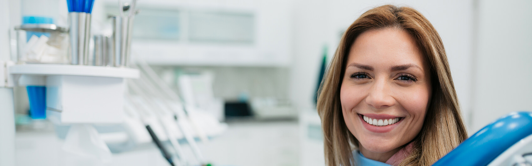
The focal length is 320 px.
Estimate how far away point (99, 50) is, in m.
0.680
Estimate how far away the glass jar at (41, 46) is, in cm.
68.4
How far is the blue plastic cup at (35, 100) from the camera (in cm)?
73.7
